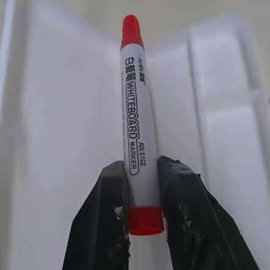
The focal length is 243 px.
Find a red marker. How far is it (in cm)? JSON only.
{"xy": [135, 122], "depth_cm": 10.2}
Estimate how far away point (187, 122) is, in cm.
16.5
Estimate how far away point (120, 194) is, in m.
0.073
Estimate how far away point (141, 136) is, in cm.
9.8
